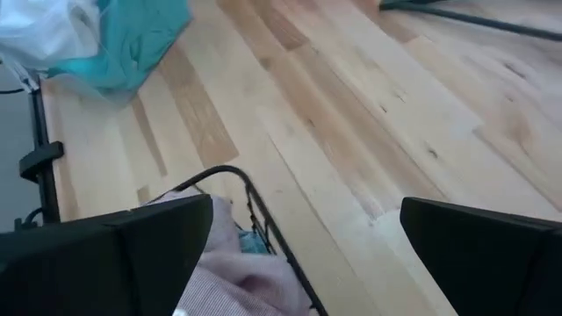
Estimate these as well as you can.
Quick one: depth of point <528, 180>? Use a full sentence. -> Point <528, 180> is at a depth of 29.5 centimetres.
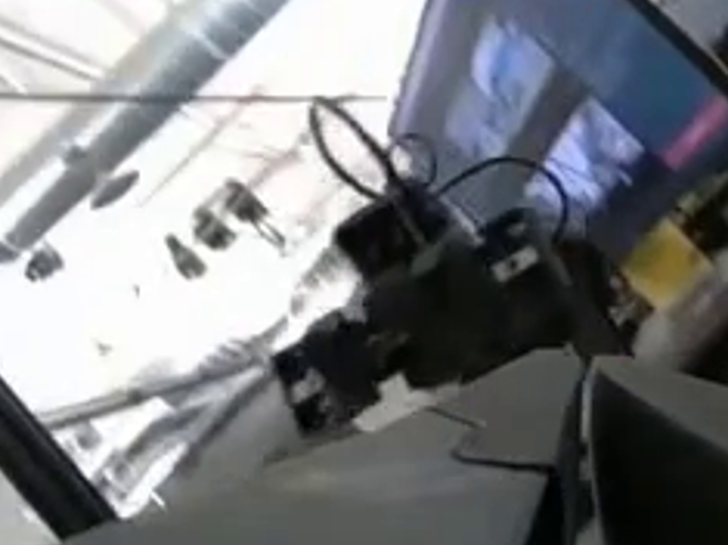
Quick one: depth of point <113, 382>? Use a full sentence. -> Point <113, 382> is at a depth of 483.5 centimetres.
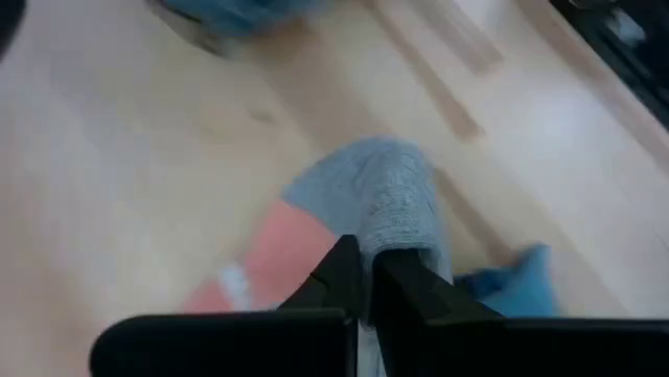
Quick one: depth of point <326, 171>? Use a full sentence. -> Point <326, 171> is at a depth of 17.7 centimetres.
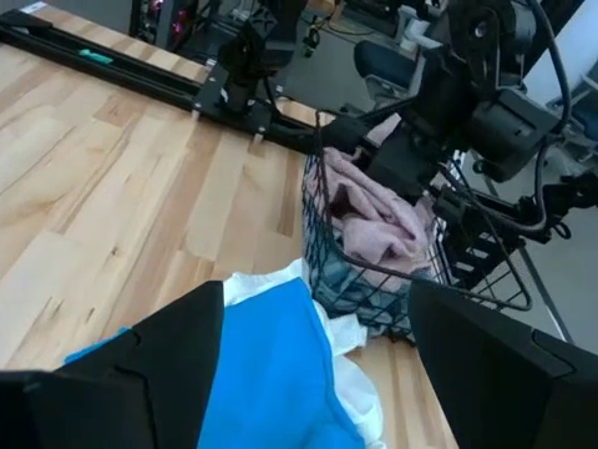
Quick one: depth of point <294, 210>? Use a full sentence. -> Point <294, 210> is at a depth of 57.7 centimetres.
